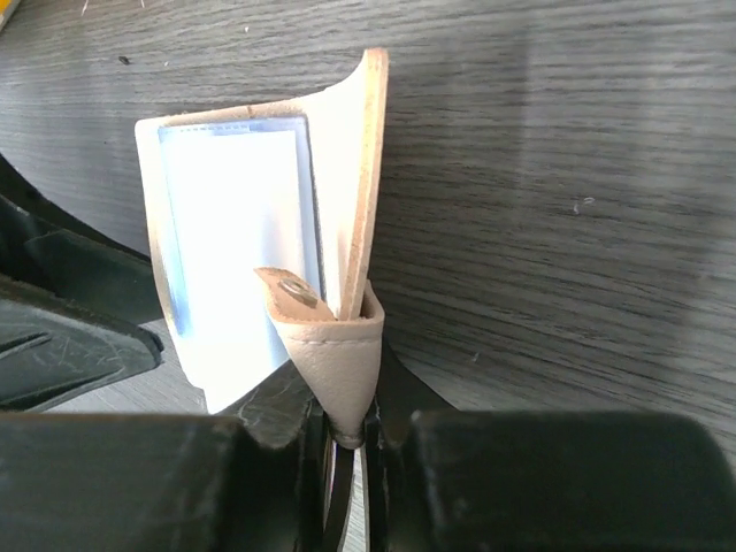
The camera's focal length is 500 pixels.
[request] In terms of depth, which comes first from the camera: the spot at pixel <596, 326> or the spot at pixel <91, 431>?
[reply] The spot at pixel <91, 431> is closer.
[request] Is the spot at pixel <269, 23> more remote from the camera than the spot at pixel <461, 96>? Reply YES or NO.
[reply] YES
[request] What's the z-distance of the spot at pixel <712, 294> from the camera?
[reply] Estimated at 9.5 cm.
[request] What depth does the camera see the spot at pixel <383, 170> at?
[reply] 13.5 cm from the camera.
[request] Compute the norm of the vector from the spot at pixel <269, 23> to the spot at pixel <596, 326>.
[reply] I'd say 12.2 cm.
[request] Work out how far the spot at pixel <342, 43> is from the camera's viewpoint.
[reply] Maybe 13.2 cm.
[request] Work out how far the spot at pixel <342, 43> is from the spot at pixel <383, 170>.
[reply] approx 3.6 cm
